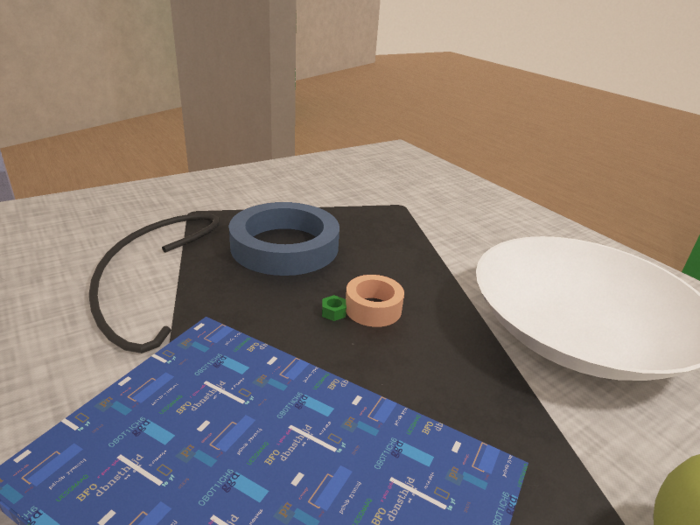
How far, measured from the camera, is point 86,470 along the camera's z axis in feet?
0.88

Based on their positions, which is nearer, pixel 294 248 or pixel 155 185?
pixel 294 248

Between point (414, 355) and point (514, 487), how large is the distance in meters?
0.12

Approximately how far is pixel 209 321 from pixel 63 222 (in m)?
0.25

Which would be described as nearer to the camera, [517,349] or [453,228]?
[517,349]

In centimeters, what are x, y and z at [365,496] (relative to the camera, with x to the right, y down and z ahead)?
(0.8, 12.3, 26.6)

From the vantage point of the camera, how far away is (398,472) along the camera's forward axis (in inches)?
10.99

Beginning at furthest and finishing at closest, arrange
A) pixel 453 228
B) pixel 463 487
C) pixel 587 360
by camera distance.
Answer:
pixel 453 228, pixel 587 360, pixel 463 487

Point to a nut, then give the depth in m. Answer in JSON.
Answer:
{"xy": [333, 308], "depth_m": 0.405}

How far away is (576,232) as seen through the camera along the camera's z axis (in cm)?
57.6

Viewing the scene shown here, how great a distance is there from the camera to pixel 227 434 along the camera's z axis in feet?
0.96

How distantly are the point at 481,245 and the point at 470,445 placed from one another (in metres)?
0.28

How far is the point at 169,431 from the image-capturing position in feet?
0.96

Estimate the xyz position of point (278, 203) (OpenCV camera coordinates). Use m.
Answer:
(-0.075, -0.062, 0.534)

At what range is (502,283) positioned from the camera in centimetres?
44.0

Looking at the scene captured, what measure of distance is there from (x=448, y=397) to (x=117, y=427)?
208mm

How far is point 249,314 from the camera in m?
0.41

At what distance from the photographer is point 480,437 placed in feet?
1.04
